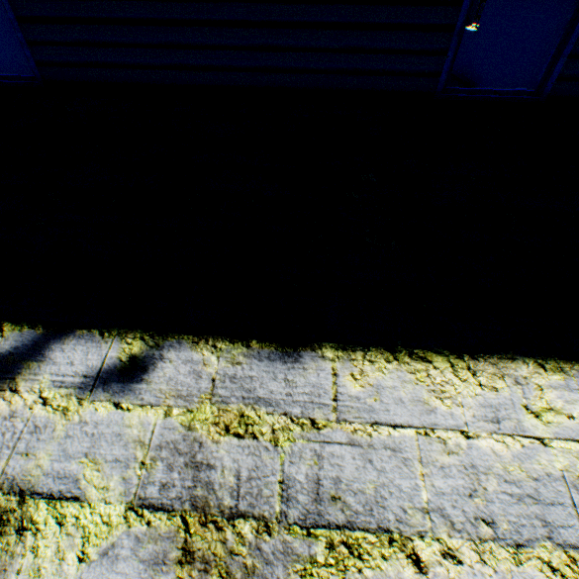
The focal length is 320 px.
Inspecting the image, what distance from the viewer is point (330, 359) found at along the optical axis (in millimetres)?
1576

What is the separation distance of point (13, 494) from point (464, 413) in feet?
6.29

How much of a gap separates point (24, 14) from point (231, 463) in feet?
13.9

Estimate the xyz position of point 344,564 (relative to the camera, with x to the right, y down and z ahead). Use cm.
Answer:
(20, 99, 112)

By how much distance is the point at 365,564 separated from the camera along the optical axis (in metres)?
1.12

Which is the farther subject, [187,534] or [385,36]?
[385,36]

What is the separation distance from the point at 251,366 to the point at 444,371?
0.94m

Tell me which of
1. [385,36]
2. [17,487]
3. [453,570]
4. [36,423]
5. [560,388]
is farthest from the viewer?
[385,36]

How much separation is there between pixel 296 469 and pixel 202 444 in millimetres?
411

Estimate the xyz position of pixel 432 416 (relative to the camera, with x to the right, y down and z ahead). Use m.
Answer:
(0.64, 0.57, 1.43)

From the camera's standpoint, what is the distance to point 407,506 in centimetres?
123

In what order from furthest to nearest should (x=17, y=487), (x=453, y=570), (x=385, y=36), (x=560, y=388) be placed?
1. (x=385, y=36)
2. (x=560, y=388)
3. (x=17, y=487)
4. (x=453, y=570)

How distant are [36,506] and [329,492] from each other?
1.15m

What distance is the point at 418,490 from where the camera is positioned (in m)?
1.26

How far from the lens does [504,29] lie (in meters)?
7.14

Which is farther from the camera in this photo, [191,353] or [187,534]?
[191,353]

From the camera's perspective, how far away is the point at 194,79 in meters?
3.17

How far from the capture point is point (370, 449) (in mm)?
1344

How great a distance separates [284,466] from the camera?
51.0 inches

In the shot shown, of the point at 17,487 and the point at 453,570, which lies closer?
the point at 453,570

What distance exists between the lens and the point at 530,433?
1403 millimetres

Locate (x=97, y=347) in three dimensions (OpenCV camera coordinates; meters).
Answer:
(-0.98, 0.30, 1.58)

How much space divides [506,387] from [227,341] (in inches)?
53.5
